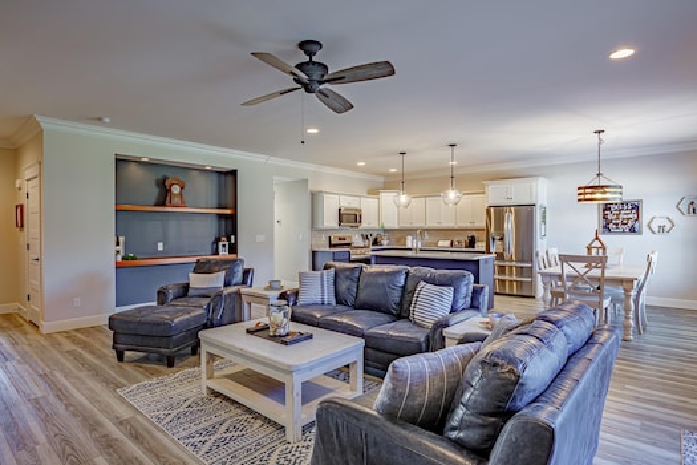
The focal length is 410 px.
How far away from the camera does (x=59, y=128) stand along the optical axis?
498 centimetres

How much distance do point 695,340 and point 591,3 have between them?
4310 millimetres

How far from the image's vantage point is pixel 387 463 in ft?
4.64

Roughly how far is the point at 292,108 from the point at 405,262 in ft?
10.5

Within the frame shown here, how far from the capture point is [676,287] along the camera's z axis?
6.99 m

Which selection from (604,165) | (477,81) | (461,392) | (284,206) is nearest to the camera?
(461,392)

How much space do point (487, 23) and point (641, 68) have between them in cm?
175

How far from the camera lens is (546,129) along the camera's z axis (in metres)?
5.77

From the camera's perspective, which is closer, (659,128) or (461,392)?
(461,392)

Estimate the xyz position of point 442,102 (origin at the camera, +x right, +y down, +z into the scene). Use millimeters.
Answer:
(998, -1386, 4525)

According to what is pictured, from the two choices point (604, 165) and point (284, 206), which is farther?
point (284, 206)

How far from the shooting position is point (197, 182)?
22.5 feet

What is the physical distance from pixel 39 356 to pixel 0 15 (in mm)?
3208

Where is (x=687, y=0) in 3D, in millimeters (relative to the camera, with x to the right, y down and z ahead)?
(2002, -1372, 2624)

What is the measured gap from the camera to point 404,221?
9.88 metres

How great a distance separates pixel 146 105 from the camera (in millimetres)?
4428

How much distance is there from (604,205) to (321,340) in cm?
672

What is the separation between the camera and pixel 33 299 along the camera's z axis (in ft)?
17.6

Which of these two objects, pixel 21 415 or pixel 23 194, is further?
pixel 23 194

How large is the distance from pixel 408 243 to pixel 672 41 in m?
6.95

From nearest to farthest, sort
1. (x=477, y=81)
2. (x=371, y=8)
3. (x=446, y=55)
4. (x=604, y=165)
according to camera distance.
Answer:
(x=371, y=8), (x=446, y=55), (x=477, y=81), (x=604, y=165)

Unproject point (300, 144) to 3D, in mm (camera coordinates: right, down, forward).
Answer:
(-780, -1398, 6519)

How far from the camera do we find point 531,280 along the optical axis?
25.8 feet
